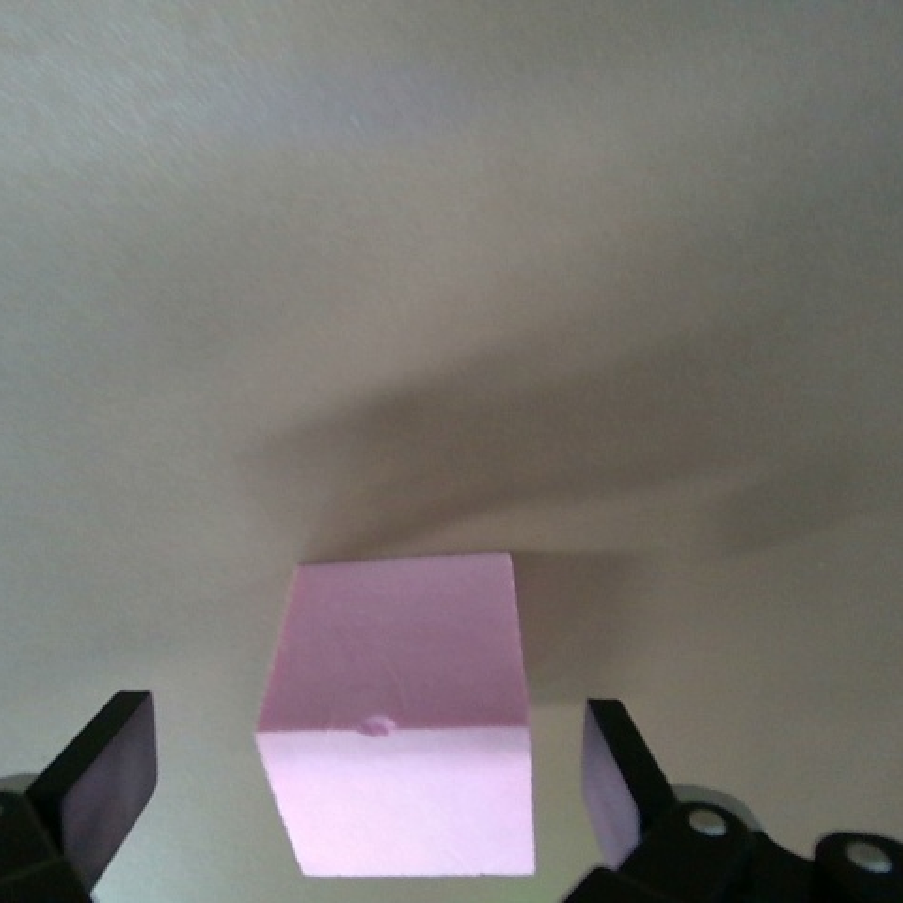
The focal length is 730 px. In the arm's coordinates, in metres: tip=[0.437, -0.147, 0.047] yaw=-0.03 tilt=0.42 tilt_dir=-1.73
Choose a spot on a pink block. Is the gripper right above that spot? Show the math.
Pink block: pixel (392, 734)
Spot straight below the gripper: (370, 735)
Offset right in the image ≈ 0.005 m
Offset up in the image ≈ 0.005 m
Image right, in the arm's axes = (cos(yaw), sin(yaw)) = (cos(-0.03), sin(-0.03)) = (1.000, -0.030)
Image up, in the arm's axes = (-sin(yaw), cos(yaw)) = (0.030, 1.000)
Move = offset right × image right + offset up × image up = 0.005 × (1.000, -0.030) + 0.005 × (0.030, 1.000) = (0.005, 0.005) m
Goal = tip + move = (0.437, -0.147) + (0.005, 0.005) = (0.442, -0.142) m
Length of the move = √(0.005² + 0.005²) = 0.007 m
Lined up (within 0.02 m)? 0.007 < 0.02, so yes
